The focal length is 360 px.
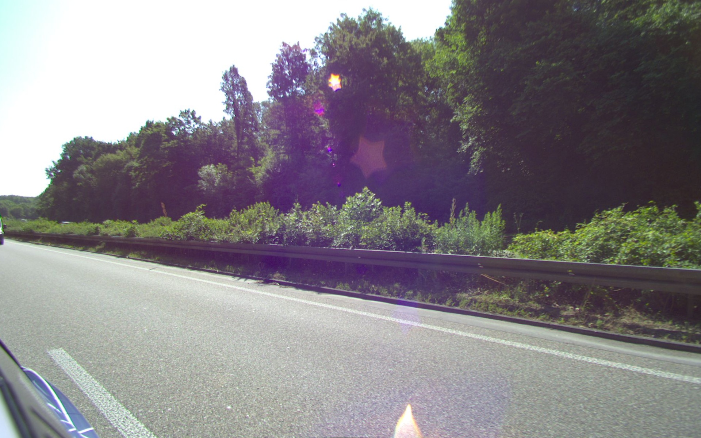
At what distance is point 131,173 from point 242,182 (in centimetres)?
3001

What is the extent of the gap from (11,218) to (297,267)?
6431 centimetres

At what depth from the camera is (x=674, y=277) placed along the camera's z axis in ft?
15.2

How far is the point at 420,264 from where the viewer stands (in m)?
6.89

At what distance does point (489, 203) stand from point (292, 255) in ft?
63.0

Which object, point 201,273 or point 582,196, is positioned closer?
point 201,273

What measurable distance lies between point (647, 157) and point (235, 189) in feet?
121

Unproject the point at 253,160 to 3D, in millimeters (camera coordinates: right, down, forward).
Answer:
(-13088, -8038, 52327)

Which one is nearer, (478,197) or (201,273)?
(201,273)

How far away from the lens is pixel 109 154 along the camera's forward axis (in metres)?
75.0

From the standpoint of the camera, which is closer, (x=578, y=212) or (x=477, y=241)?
(x=477, y=241)

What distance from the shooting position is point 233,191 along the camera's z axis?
42.4 metres

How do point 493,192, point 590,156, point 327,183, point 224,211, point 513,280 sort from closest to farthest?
1. point 513,280
2. point 590,156
3. point 493,192
4. point 327,183
5. point 224,211

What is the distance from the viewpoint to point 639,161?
18018 mm

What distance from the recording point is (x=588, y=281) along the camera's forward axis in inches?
203

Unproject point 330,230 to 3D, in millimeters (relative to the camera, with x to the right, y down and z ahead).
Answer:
(-347, 303, 9073)

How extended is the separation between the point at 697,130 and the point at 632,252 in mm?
17637

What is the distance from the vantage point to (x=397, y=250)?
8.12 metres

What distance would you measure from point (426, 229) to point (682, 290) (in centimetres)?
423

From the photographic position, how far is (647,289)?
5.04 metres

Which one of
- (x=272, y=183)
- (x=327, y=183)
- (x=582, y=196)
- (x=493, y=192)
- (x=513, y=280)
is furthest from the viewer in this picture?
(x=272, y=183)

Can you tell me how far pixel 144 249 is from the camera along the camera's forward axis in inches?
742

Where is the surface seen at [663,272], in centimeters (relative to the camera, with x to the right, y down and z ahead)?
(398, 67, 456)
